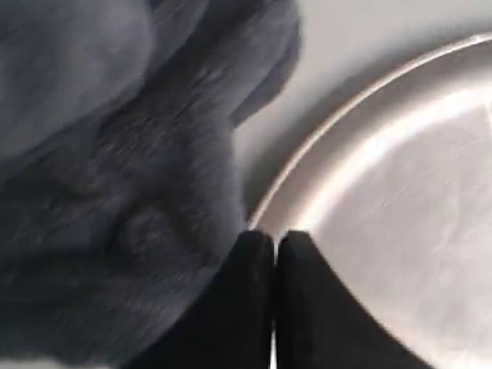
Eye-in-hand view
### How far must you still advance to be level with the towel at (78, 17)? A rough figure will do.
6 cm.

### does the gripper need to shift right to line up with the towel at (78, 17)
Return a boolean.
False

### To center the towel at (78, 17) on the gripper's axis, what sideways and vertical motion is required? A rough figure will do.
Left 5 cm, then up 5 cm.

